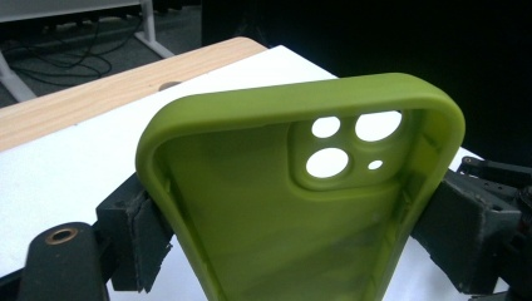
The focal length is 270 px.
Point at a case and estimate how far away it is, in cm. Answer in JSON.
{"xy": [301, 207], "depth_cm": 8.6}
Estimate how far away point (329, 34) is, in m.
1.009
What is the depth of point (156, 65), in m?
0.458
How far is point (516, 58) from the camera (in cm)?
59.9
